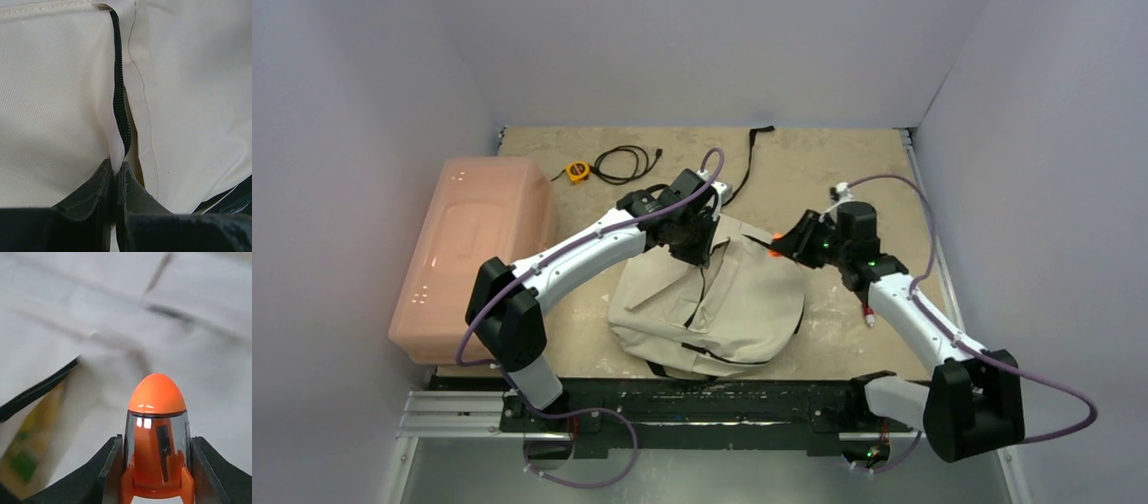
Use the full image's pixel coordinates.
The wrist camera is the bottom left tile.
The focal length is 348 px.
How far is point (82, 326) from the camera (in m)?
0.254
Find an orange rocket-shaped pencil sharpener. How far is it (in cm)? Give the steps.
Location: (158, 444)
Endpoints: (158, 374), (158, 498)
Apparent size = 498 - 374 = 124 px
Actual size ≈ 4.3 cm
Distance = focal length · actual size / apparent size = 348 · 4.3 / 124 = 12.1 cm
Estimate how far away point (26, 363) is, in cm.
27.4
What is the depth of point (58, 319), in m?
0.264
